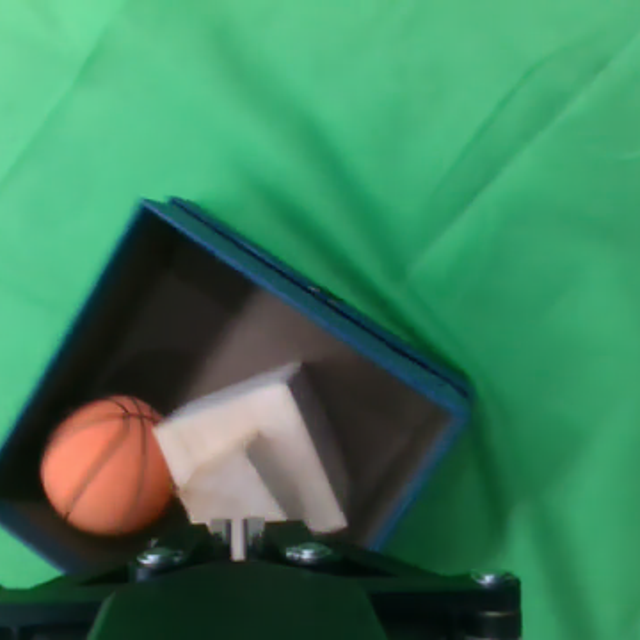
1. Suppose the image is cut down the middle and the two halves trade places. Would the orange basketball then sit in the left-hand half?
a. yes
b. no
b. no
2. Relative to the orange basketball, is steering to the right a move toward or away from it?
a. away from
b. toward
a. away from
